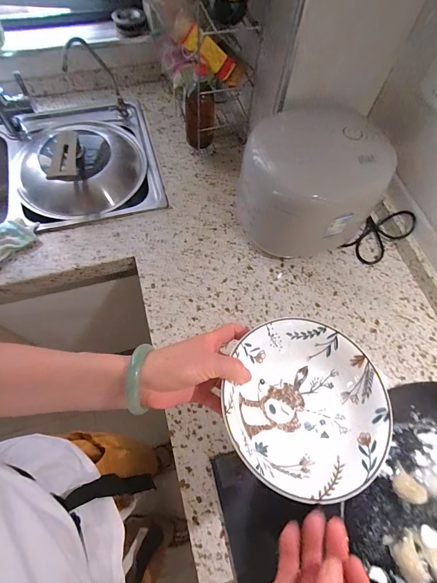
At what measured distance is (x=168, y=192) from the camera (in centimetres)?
74.4

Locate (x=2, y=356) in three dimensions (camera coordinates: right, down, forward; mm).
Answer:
(-215, 65, 308)

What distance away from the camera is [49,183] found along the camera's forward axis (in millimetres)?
739

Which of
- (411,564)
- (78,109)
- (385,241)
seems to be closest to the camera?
(411,564)

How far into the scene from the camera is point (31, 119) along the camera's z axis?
80.9 centimetres

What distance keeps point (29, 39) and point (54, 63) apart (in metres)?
0.166

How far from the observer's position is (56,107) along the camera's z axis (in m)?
0.831

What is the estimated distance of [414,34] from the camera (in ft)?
1.887

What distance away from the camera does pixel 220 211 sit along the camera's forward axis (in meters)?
0.733

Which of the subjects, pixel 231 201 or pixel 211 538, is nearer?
pixel 211 538

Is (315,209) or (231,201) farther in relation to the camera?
(231,201)

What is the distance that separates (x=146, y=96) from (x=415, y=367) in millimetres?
973

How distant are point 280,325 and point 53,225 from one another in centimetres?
58.4

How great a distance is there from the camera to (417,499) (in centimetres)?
42.3

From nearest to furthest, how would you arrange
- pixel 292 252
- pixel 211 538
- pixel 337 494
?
pixel 337 494
pixel 211 538
pixel 292 252

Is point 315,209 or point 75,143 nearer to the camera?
point 315,209

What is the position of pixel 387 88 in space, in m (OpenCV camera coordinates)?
(0.359, -0.431, 0.658)

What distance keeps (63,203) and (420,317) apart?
0.857m

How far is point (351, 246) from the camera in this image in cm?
71.1

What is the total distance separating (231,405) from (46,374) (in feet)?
0.603

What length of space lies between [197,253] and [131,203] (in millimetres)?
208

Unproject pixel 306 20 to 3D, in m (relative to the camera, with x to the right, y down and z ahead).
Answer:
(0.147, -0.456, 0.520)

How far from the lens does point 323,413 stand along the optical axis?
0.352 meters
